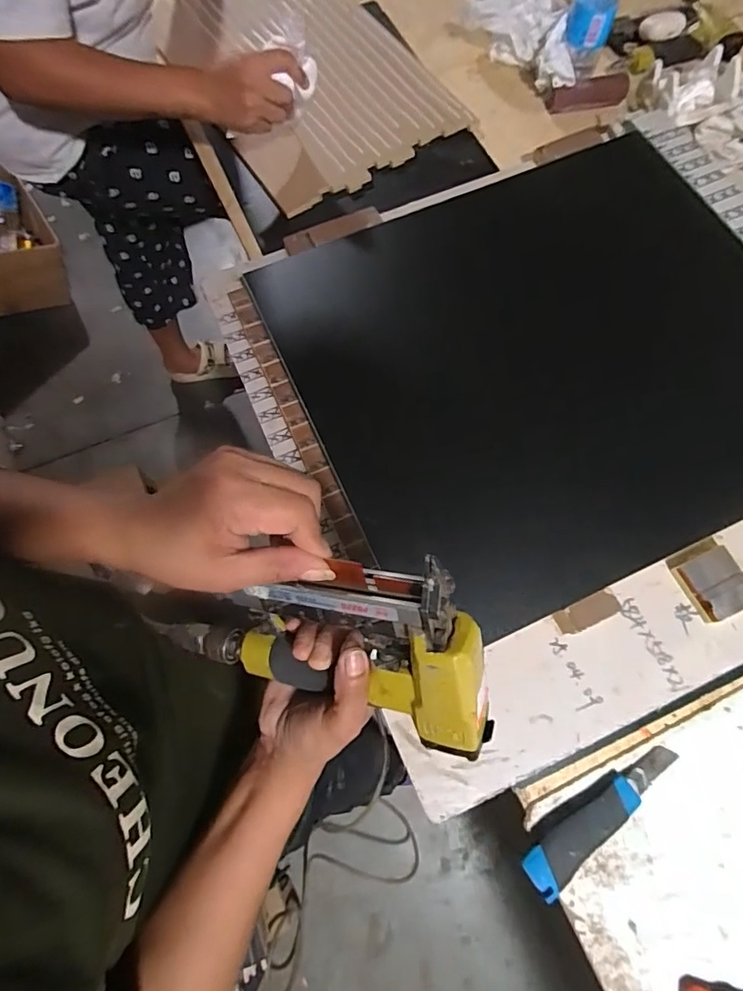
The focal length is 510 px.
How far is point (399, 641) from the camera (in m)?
0.315
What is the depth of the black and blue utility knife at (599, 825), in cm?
46.8
